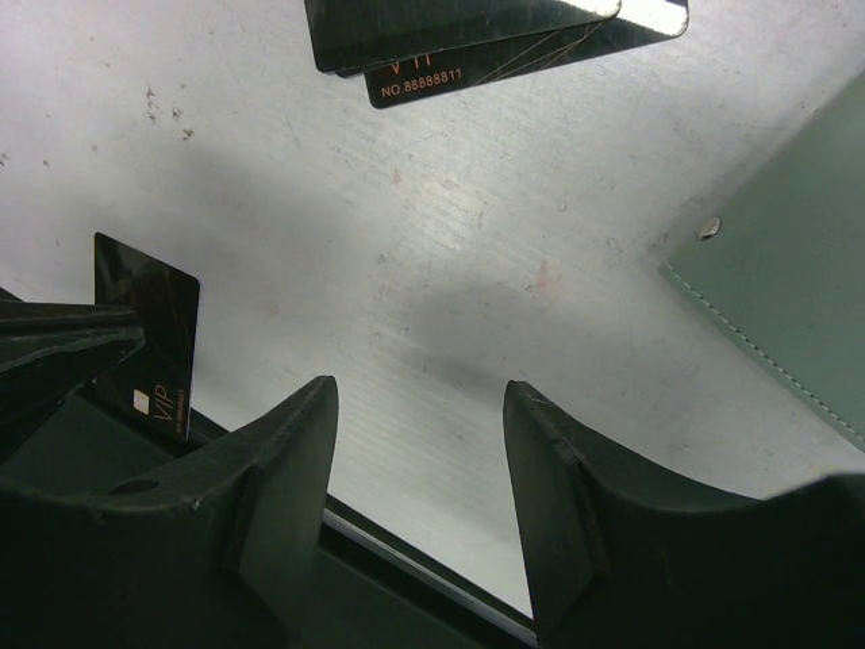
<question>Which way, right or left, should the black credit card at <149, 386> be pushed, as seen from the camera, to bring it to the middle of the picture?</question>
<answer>Right.</answer>
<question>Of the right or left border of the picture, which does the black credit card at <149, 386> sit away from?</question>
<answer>Right.</answer>
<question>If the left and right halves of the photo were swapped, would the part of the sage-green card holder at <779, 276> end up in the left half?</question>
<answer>Yes.</answer>
